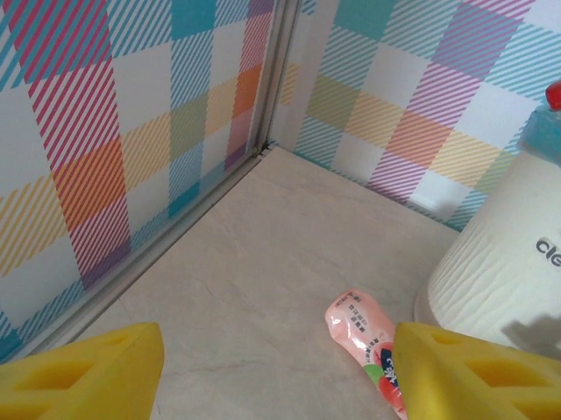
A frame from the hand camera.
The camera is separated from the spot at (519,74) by 51.1 centimetres.
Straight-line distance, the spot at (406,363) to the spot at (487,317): 33.8 centimetres.
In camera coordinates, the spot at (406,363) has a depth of 8.5 centimetres.
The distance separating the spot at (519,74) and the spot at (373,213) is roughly 30.8 centimetres.
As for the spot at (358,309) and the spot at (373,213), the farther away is the spot at (373,213).
